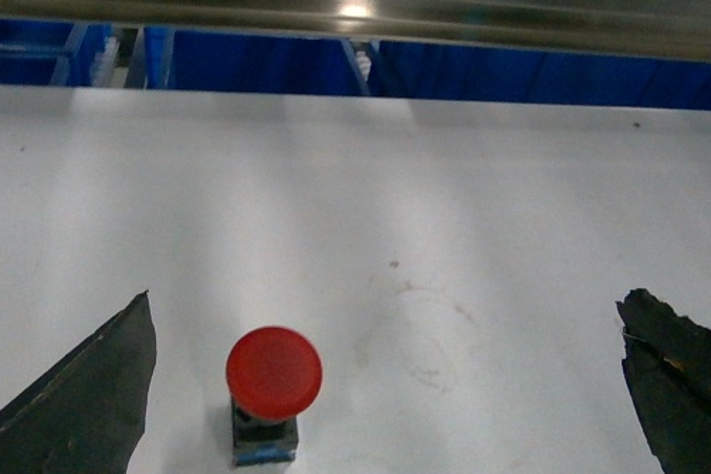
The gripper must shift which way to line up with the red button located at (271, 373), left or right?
left

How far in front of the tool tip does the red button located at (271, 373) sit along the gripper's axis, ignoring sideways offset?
about 0.084 m

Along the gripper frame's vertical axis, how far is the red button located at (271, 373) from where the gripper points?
down 0.102 m

